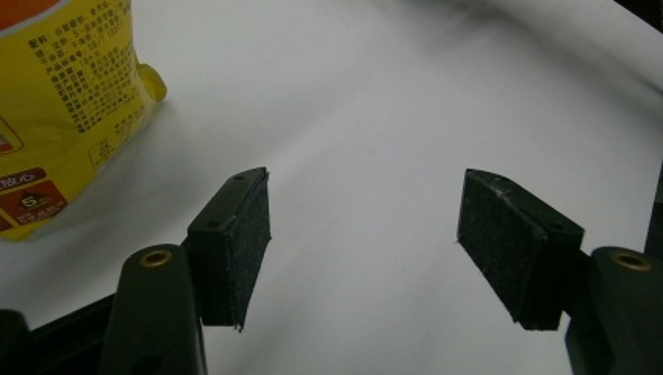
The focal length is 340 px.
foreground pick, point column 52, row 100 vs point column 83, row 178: point column 52, row 100
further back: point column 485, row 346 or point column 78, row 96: point column 485, row 346
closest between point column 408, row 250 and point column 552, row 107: point column 408, row 250
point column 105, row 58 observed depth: 11 centimeters
